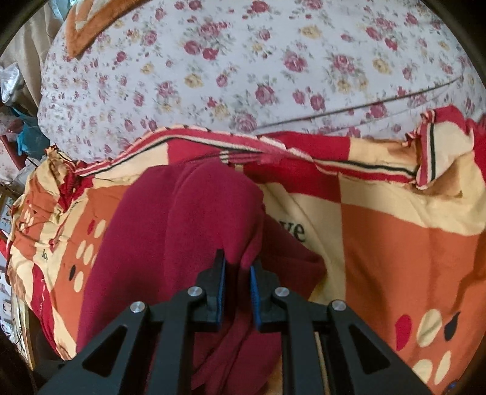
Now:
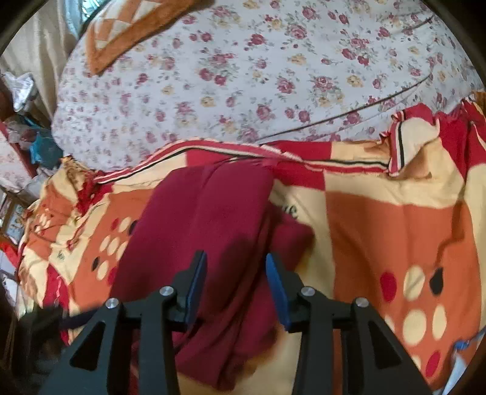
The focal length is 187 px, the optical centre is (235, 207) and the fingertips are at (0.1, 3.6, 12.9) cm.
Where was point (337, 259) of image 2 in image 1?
[351, 297]
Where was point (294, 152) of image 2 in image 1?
[302, 148]
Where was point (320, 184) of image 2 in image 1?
[334, 194]
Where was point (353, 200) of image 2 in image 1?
[373, 218]
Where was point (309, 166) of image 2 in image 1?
[321, 167]
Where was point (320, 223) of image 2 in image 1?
[333, 248]
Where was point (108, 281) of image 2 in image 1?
[84, 295]
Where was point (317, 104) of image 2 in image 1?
[335, 88]
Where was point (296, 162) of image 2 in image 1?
[305, 161]
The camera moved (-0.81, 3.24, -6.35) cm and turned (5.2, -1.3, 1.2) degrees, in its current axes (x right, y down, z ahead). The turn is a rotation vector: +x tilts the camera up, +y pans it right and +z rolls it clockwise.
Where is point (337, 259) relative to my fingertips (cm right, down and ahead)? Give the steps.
Match in image 1: (351, 297)
Lens distortion: too large to triangulate
Depth ≈ 17.1 cm
Right of the camera ≈ 10.9 cm
Down from the camera ≈ 5.5 cm
Offset = (right, down, depth) - fingertips = (10.9, 5.5, 17.1) - (0.1, 3.6, 12.9) = (10.8, 1.9, 4.2) cm
If I closed now, would that point be between the fingertips? no
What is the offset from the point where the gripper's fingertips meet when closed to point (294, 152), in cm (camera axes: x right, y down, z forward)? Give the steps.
Match in image 1: (302, 148)
Lens distortion: too large to triangulate
Depth ≈ 27.4 cm
Right of the camera ≈ 9.3 cm
Down from the camera ≈ -8.8 cm
Offset = (right, down, depth) - fingertips = (9.3, -8.8, 27.4) - (0.1, 3.6, 12.9) = (9.2, -12.4, 14.5) cm
If I closed now, would that point be between the fingertips? no
